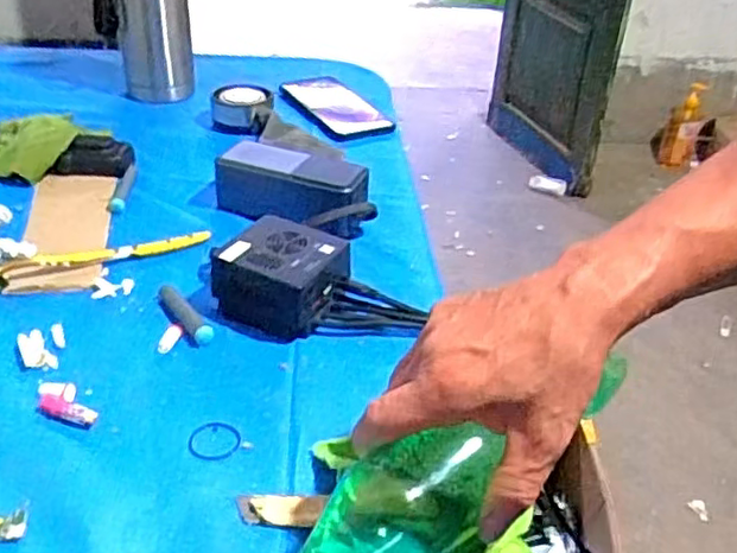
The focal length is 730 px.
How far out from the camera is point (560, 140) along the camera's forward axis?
2055mm

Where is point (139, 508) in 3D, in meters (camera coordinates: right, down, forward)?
(-0.122, 0.123, 0.396)

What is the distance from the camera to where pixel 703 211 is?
37.2 centimetres

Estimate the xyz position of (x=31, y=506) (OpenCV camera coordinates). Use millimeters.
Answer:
(-176, 120, 390)

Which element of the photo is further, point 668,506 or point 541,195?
point 541,195

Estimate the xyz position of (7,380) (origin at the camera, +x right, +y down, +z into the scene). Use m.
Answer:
(-0.227, 0.065, 0.468)

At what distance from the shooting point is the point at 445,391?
1.107 feet

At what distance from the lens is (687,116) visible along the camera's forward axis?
2.06 m

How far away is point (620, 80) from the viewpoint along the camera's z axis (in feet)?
6.51

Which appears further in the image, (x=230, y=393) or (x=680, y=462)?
(x=680, y=462)

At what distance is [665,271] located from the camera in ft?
1.15

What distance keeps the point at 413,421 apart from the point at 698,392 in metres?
1.18

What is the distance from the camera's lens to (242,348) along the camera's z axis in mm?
512

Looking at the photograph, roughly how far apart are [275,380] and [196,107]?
17.73 inches

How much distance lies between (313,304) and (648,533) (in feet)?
2.81

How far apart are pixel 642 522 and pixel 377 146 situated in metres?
0.76

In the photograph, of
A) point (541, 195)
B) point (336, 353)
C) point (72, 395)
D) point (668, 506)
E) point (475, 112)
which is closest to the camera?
point (72, 395)

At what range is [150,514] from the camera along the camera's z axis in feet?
1.29

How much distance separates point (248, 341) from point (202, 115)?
1.273 ft

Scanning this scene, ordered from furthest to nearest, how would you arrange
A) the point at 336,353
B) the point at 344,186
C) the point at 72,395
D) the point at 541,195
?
the point at 541,195 > the point at 344,186 > the point at 336,353 > the point at 72,395

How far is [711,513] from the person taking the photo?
1175 millimetres

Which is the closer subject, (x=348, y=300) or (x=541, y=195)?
(x=348, y=300)

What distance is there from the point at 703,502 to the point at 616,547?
0.20m
